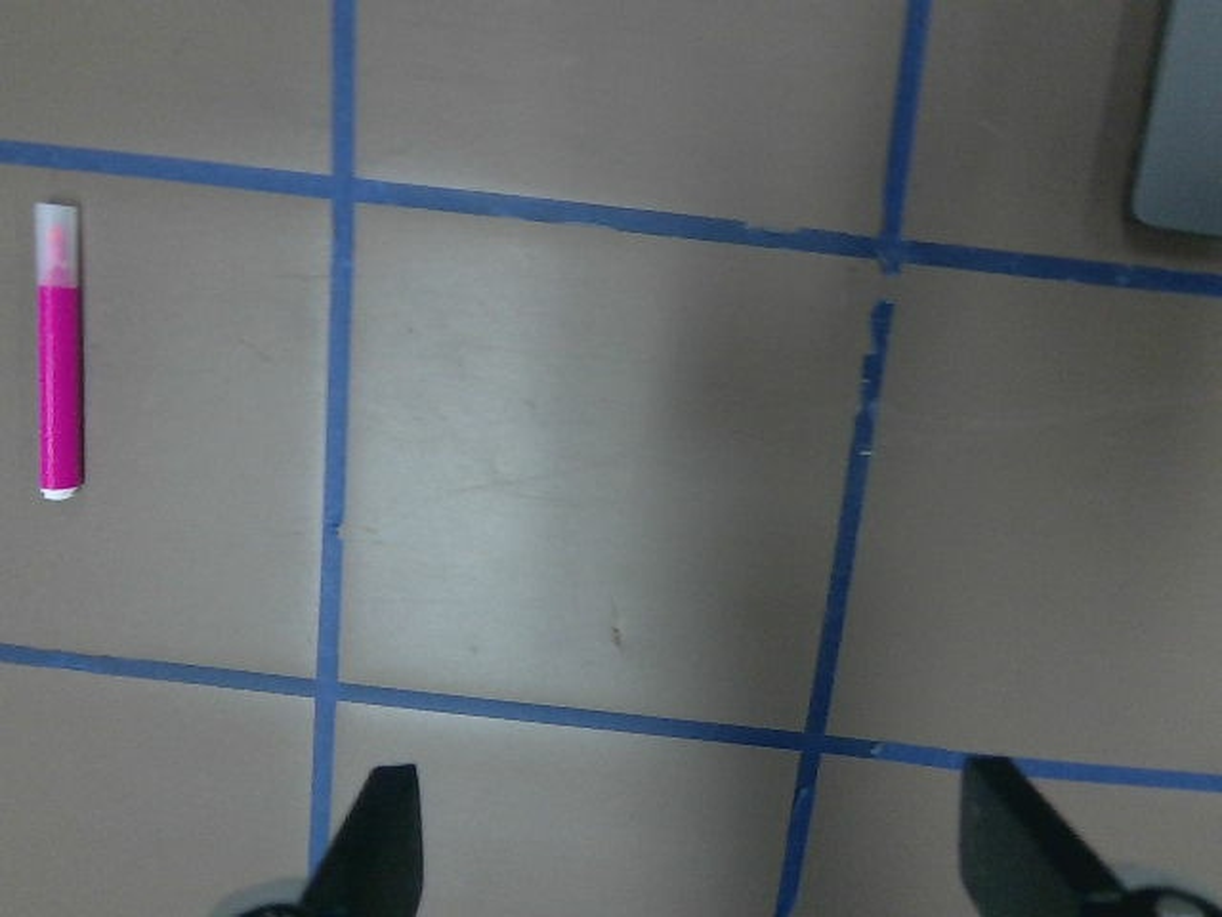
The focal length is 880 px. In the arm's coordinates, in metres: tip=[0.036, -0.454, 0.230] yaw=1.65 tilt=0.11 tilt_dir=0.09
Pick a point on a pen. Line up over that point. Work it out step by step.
Pen: pixel (58, 348)
Where the gripper would land: (643, 475)
Gap right in the picture ≈ -0.252 m
Gap up in the picture ≈ 0.061 m
Picture right, in the arm's axes = (cos(yaw), sin(yaw)) = (cos(1.65), sin(1.65)) = (-0.079, 0.997)
Picture up, in the arm's axes = (-sin(yaw), cos(yaw)) = (-0.997, -0.079)
Move = gap right × picture right + gap up × picture up = -0.252 × (-0.079, 0.997) + 0.061 × (-0.997, -0.079) = (-0.041, -0.256) m
Target = tip + move = (0.036, -0.454) + (-0.041, -0.256) = (-0.005, -0.710) m
Length of the move = √((-0.041)² + (-0.256)²) = 0.259 m
Already lined up (within 0.02 m)? 0.259 ≥ 0.02, so no
